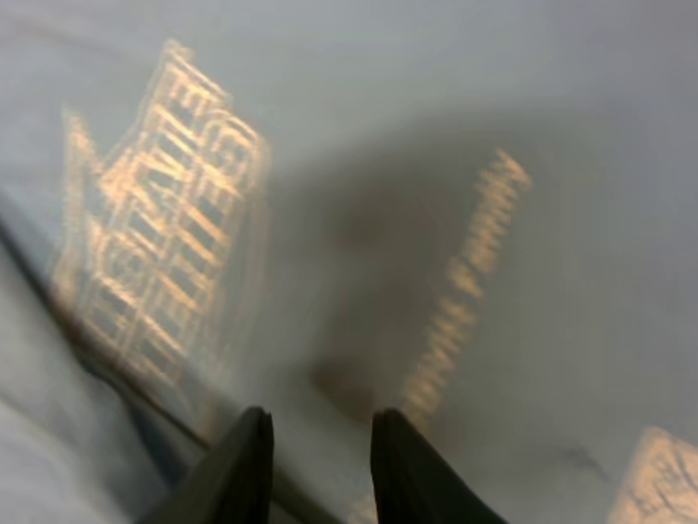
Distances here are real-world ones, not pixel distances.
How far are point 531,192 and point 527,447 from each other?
5.9 centimetres

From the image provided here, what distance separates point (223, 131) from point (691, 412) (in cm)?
12.8

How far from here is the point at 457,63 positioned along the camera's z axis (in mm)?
114

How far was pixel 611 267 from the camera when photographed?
0.366 feet

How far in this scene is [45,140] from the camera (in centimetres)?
12.0

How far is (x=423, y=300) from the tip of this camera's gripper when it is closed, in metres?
0.040

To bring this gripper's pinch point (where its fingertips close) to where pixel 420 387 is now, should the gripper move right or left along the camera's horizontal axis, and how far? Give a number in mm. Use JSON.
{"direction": "right", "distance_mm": 23}

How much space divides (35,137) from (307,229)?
0.078m

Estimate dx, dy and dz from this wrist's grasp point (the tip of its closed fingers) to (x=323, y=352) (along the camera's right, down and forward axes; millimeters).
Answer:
(0, -12, 20)

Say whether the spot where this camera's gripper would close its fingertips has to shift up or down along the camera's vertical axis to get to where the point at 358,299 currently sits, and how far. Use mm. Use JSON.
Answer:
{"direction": "up", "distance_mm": 26}

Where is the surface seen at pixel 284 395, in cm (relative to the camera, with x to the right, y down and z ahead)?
(-1.6, 3.3, 11.6)

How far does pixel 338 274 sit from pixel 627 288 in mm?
67

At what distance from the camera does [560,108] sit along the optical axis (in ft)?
0.368

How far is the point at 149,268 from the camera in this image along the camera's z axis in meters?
0.118

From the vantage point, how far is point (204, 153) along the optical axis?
117mm

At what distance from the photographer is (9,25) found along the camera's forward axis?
0.121 m

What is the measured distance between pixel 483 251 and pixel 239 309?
0.199 feet

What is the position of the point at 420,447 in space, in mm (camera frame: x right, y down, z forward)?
(11, 29, 75)

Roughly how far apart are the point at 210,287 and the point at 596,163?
96 mm

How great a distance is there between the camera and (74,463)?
0.119 meters

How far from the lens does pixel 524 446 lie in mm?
113

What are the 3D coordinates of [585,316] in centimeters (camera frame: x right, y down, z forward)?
(5.4, 1.3, 11.2)
